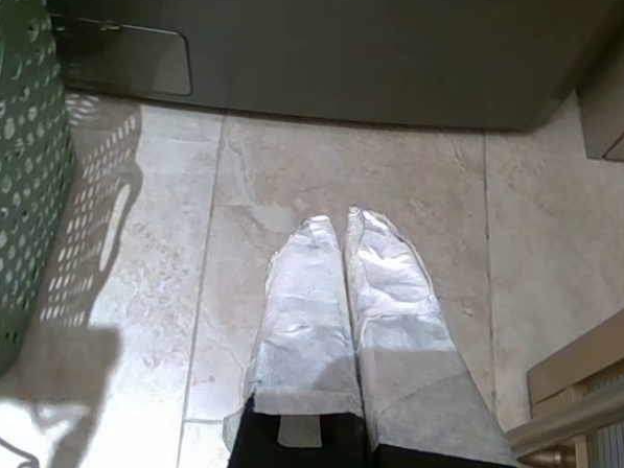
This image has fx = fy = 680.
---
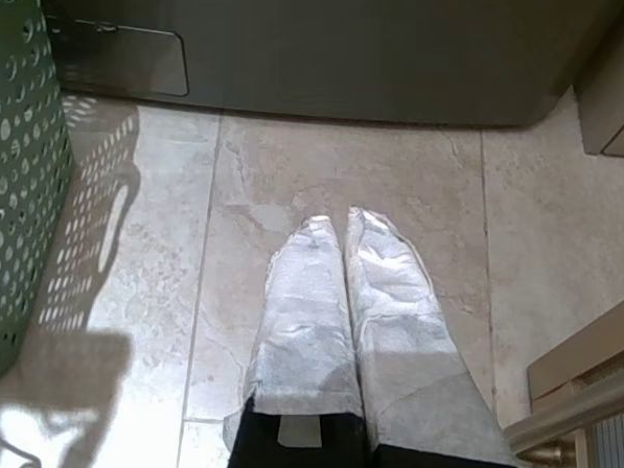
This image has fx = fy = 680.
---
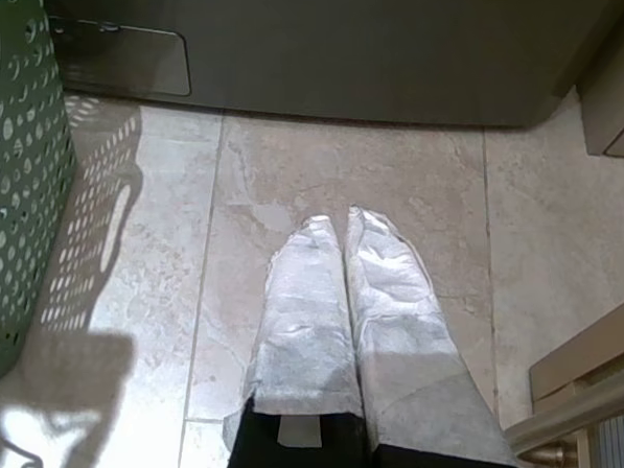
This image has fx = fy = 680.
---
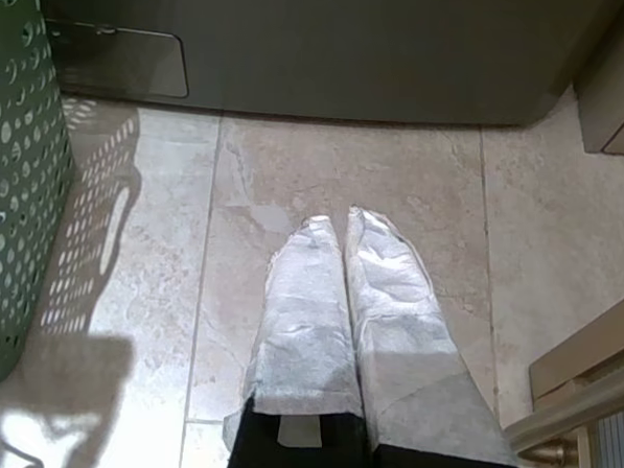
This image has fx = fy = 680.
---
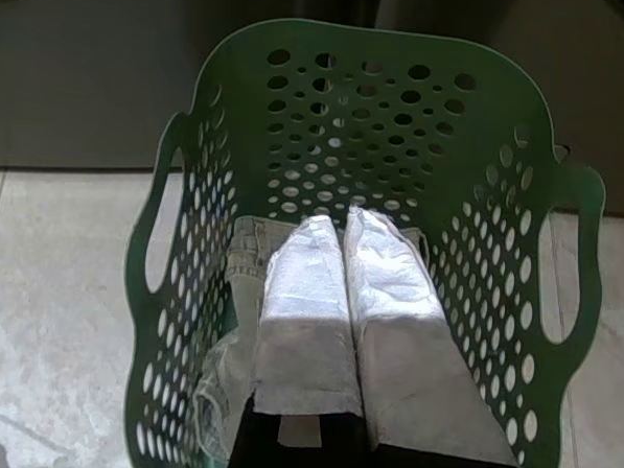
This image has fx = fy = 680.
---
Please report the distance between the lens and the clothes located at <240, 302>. Approximately 66.0 cm.
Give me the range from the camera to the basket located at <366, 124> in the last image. Roughly 62.7 cm.
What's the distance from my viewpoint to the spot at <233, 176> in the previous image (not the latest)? I'd estimate 81.1 cm.
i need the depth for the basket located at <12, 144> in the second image About 55.8 cm from the camera.
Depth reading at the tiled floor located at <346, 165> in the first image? 82.9 cm from the camera.
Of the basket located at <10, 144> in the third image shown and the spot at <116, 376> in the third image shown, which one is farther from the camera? Looks like the spot at <116, 376> in the third image shown.
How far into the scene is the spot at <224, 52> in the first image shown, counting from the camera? The depth is 73.2 cm.
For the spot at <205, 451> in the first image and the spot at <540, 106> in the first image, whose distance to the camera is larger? The spot at <540, 106> in the first image sits farther back.
